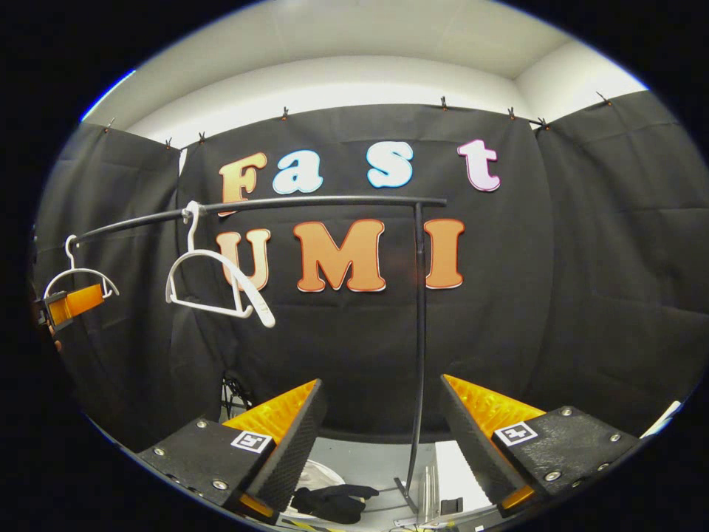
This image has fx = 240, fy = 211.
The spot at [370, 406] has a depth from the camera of 99.9 cm.
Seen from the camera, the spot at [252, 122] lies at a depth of 97.9 cm.
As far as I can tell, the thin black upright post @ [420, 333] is 43.6 cm from the camera.
